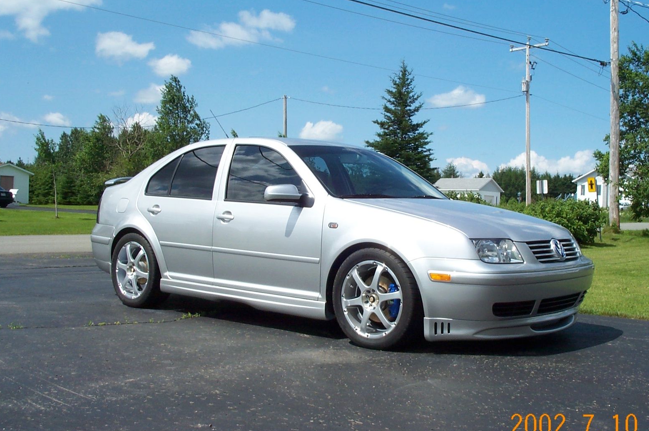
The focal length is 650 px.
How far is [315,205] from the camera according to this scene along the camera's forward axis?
4.90 m

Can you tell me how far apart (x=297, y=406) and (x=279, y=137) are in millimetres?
2943

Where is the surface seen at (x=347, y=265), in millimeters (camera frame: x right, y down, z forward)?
(163, 355, 4601)

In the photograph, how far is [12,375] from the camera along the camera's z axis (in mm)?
3797

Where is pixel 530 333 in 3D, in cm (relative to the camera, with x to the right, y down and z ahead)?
(140, 81, 440)

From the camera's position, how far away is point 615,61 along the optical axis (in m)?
23.7

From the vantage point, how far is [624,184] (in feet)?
75.0

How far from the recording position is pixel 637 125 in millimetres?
24050

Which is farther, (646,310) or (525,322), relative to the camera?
(646,310)

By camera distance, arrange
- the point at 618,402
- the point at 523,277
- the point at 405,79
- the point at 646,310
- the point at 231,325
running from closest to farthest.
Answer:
1. the point at 618,402
2. the point at 523,277
3. the point at 231,325
4. the point at 646,310
5. the point at 405,79

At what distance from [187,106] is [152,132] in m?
6.38

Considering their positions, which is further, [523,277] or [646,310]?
[646,310]

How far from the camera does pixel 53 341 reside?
15.3 feet

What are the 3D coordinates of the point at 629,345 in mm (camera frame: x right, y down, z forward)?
(2236, 948, 4728)

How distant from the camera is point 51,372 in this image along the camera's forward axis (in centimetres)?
388

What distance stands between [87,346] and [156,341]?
0.47 m

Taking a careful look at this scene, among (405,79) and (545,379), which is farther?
(405,79)

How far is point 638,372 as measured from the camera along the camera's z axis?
13.1 ft

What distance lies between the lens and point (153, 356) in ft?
14.0

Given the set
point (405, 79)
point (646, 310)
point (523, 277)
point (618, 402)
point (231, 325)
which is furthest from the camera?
point (405, 79)

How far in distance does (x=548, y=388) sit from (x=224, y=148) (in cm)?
348

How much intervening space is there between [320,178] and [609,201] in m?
21.8

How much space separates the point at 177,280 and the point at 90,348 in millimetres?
1353
